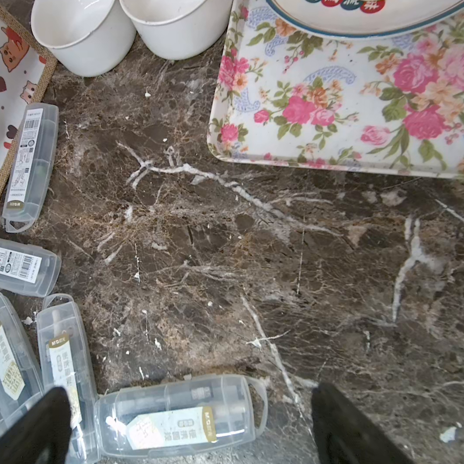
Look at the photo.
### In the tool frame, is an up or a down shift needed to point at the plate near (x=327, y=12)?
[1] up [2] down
[1] up

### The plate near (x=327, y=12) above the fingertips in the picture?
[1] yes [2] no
[1] yes

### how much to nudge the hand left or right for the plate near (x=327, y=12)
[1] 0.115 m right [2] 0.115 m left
[1] 0.115 m right

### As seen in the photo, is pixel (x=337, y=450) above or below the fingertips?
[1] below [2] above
[1] below

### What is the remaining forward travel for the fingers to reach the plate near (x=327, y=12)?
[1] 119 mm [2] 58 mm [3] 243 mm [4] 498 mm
[3] 243 mm

